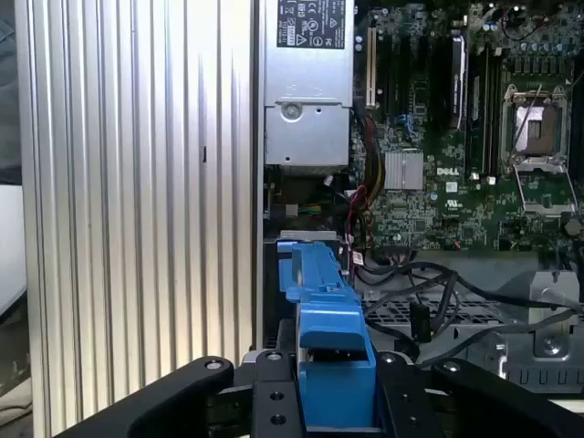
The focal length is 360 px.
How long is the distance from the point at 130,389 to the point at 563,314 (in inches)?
20.03

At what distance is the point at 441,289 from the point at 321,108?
0.288 m

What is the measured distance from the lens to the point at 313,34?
0.271m

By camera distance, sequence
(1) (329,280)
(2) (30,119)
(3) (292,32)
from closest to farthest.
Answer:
(1) (329,280) → (3) (292,32) → (2) (30,119)

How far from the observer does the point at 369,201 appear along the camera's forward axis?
0.369 m

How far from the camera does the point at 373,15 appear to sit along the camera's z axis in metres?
0.415

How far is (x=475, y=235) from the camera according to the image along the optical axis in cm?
43.4

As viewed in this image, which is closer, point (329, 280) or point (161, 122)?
point (329, 280)

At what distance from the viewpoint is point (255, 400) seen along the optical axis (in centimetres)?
8.9

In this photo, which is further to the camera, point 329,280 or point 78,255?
point 78,255

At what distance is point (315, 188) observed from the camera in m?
0.384

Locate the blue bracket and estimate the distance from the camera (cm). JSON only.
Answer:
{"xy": [328, 356], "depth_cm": 11.0}

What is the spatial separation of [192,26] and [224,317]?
1.214 feet

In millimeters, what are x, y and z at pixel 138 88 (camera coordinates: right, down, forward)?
(-192, -171, 449)

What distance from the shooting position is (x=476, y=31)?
0.416 metres

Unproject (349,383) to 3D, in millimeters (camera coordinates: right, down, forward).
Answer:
(17, 46, 105)

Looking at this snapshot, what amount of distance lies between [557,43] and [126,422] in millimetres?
550

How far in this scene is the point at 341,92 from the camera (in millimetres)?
274
